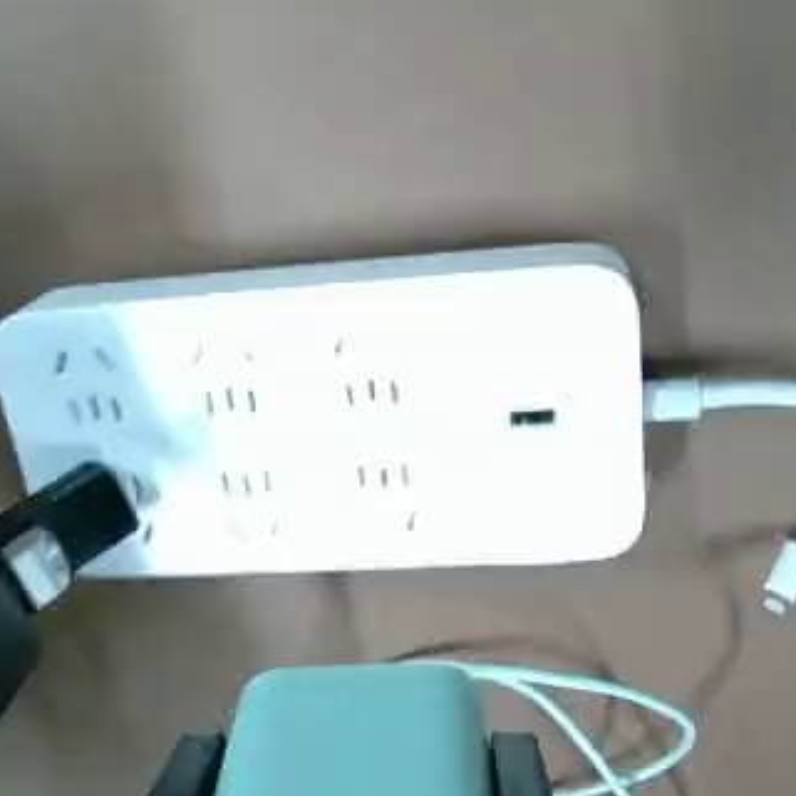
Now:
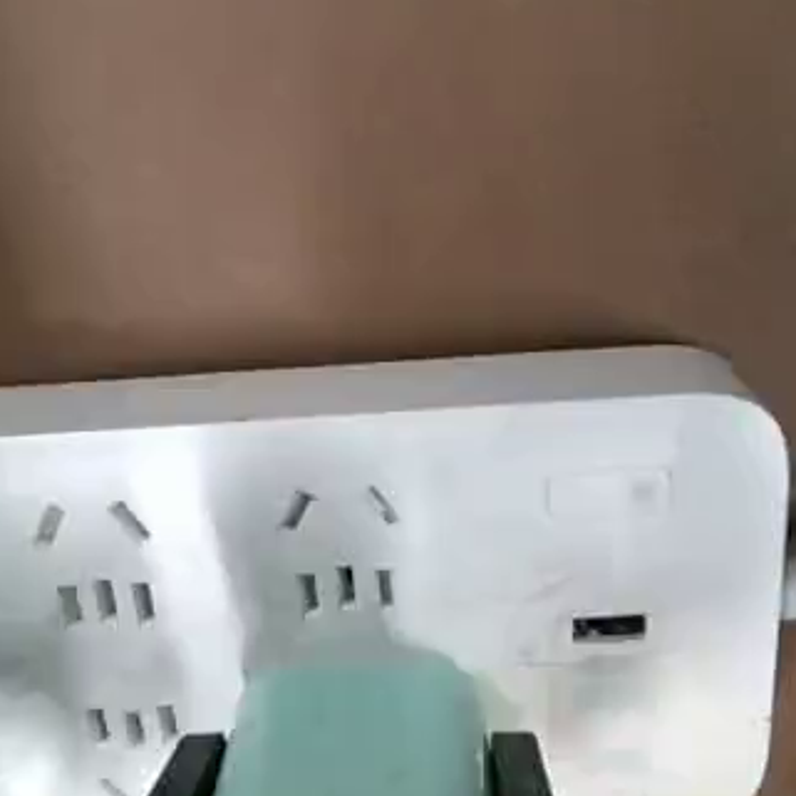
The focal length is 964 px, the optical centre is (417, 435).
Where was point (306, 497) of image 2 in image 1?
[346, 338]
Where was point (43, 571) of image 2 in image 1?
[193, 382]
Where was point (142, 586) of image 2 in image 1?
[249, 392]
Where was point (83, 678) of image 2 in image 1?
[215, 452]
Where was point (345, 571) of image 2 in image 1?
[370, 383]
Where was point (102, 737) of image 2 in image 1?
[226, 492]
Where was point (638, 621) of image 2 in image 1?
[550, 413]
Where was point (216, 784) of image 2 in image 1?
on the gripper
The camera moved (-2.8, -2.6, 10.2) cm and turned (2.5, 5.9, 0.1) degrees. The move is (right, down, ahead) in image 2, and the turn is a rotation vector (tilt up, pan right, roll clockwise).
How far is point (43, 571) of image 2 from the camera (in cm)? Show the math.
In image 1: (193, 382)
Lens distortion: small
Without the rotation = (193, 382) rotated by (-2.5, -5.9, -0.1) degrees = (86, 424)
Parallax in y = 424 − 571 = -147 px
Pixels from centre = 424 − 435 = -11 px
Depth = (focal length × move down − pixels from centre × move ahead) ÷ parallax = (964 × (-2.6) − (-11) × 10.2) ÷ (-147) = (-2506.4 − (-112.2)) ÷ (-147) = -2394.2 ÷ (-147) = 16.3 cm
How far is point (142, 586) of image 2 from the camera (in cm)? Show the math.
In image 1: (249, 392)
Lens distortion: small
Without the rotation = (249, 392) rotated by (-2.5, -5.9, -0.1) degrees = (145, 434)
Parallax in y = 434 − 586 = -152 px
Pixels from centre = 434 − 435 = -1 px
Depth = (focal length × move down − pixels from centre × move ahead) ÷ parallax = (964 × (-2.6) − (-1) × 10.2) ÷ (-152) = (-2506.4 − (-10.2)) ÷ (-152) = -2496.2 ÷ (-152) = 16.4 cm
